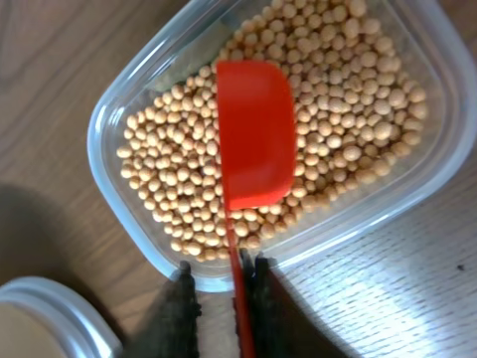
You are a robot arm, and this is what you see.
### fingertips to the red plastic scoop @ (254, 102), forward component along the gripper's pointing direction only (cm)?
4.3

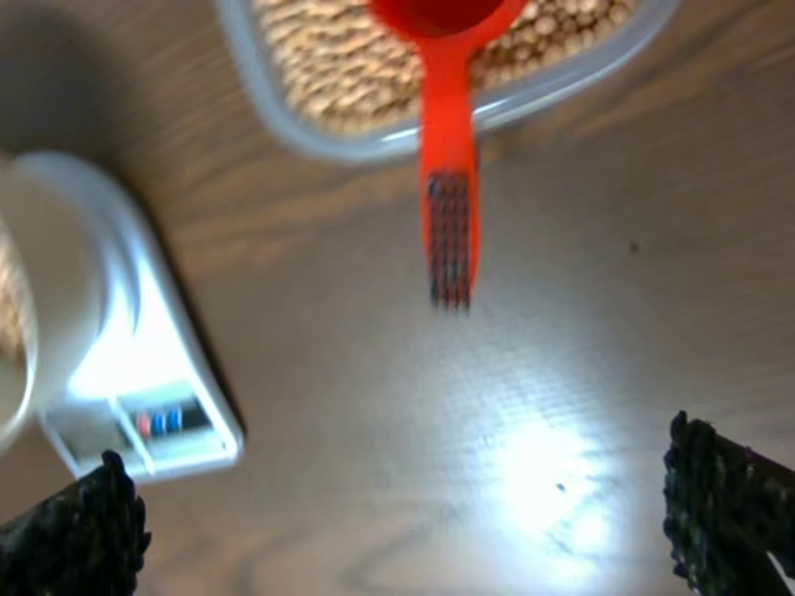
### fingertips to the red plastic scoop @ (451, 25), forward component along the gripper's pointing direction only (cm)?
14.7

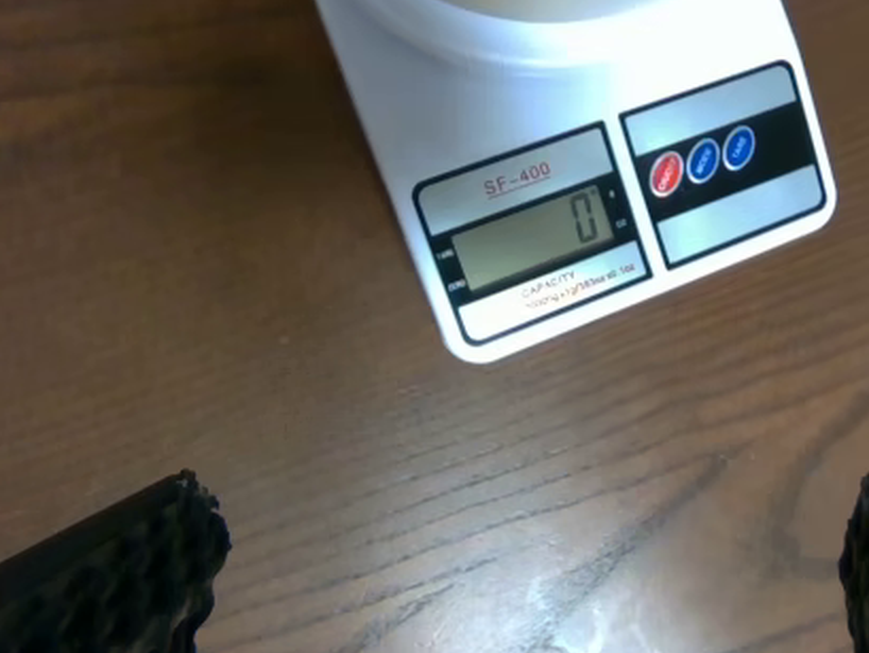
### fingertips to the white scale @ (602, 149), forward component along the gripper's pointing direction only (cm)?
15.4

